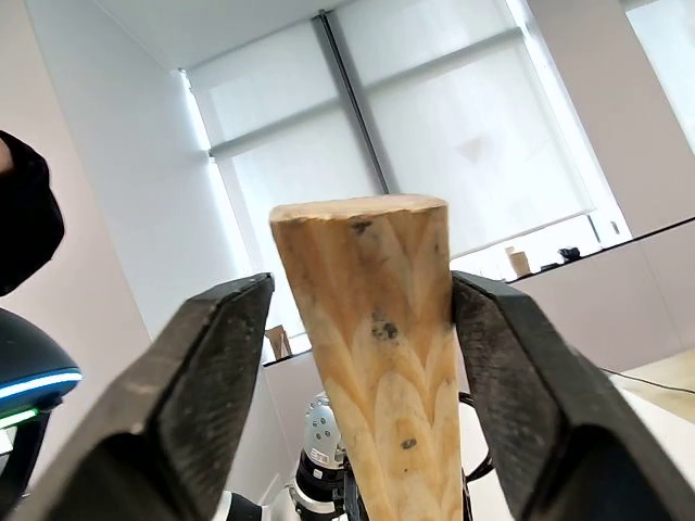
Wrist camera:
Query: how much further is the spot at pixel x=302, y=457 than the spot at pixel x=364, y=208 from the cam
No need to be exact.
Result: 29cm
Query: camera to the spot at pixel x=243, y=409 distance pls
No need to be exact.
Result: 8cm
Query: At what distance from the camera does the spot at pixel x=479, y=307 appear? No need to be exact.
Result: 7cm
